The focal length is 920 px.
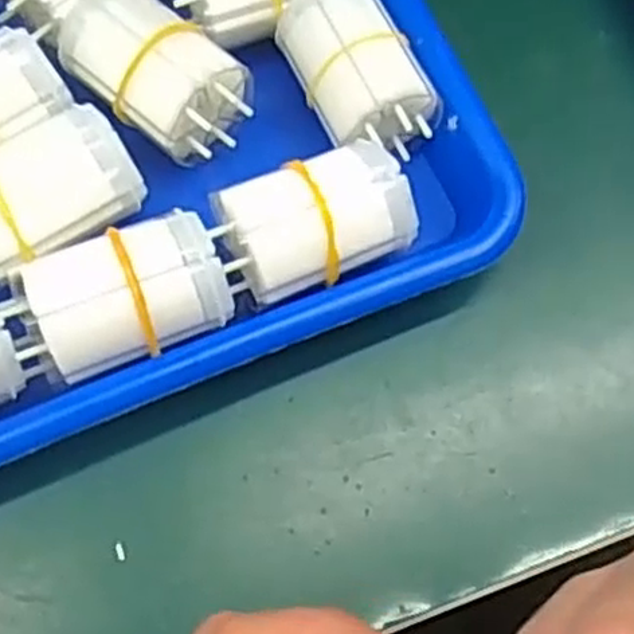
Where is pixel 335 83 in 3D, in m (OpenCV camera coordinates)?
(0.006, -0.078, 0.304)

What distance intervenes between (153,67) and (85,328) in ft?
0.29

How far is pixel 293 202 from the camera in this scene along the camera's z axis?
27.6 cm

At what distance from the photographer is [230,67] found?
0.987 ft

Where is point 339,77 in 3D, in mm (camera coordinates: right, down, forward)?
(7, -80, 302)

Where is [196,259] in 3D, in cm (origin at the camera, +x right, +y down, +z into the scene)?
(-3.6, -1.7, 27.5)

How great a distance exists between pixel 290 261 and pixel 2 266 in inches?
3.49

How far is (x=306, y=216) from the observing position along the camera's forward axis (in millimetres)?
277

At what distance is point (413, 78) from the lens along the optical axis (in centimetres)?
30.3

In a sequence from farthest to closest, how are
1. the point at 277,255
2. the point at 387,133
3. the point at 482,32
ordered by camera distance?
the point at 482,32, the point at 387,133, the point at 277,255

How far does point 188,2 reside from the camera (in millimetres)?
325

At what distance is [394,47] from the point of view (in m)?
0.31

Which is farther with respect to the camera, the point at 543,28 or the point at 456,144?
the point at 543,28

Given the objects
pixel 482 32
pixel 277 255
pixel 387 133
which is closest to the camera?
pixel 277 255

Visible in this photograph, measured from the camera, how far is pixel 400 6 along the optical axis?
0.32 metres

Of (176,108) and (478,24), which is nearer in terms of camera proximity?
(176,108)

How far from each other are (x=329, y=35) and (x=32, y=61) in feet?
0.32

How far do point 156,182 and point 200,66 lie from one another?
0.137 ft

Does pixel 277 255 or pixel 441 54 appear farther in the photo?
pixel 441 54

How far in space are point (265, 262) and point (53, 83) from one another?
0.312 feet

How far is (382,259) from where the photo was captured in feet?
0.97

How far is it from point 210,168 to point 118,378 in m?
0.08

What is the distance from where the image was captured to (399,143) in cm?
31.9
